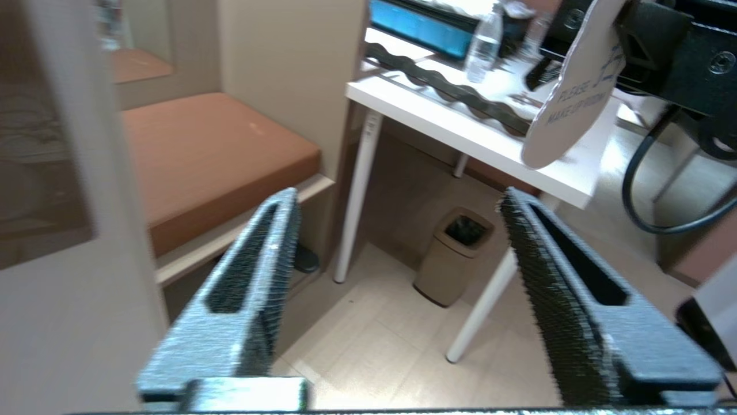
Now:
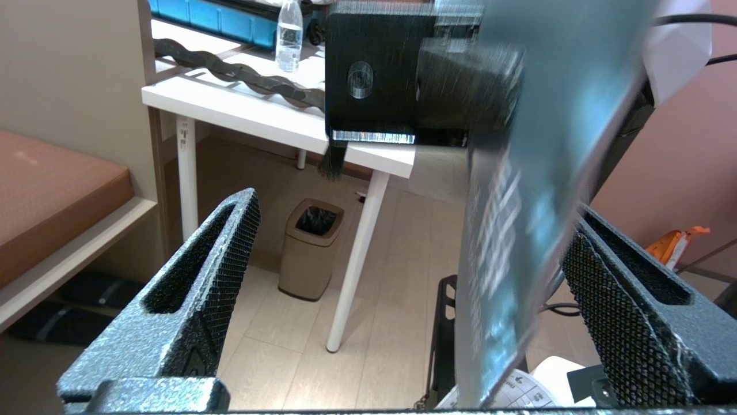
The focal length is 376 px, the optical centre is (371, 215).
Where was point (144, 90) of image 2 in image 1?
[349, 85]
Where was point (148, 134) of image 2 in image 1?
[342, 122]
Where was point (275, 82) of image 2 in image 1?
[462, 91]
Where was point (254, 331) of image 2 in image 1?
[383, 317]
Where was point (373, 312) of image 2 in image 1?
[501, 337]
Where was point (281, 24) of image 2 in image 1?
[478, 36]
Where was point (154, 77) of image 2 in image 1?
[358, 75]
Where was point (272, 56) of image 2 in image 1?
[459, 66]
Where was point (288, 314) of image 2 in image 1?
[417, 312]
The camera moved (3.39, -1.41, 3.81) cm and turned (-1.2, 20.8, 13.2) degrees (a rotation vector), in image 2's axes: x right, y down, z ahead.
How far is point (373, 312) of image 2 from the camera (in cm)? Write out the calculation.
Match in image 1: (501, 337)
Lens distortion: small
Corrected for the turn = (501, 337) rotated by (1.2, -20.8, -13.2) degrees = (382, 305)
Disparity in x = 382 - 373 = 9 px, too small to triangulate
Estimated depth ≈ 138.0 cm
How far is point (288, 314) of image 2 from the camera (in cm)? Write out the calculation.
Match in image 1: (417, 312)
Lens distortion: small
Corrected for the turn = (417, 312) rotated by (1.2, -20.8, -13.2) degrees = (300, 307)
Disparity in x = 300 - 288 = 12 px
Pixels from centre = 300 - 371 = -71 px
Depth = (focal length · move right - pixels from centre · move ahead) / disparity = (376 · 3.39 - (-71) · 3.81) / 12 = (1274.64 - (-270.51)) / 12 = 1545.15 / 12 = 128.8 cm
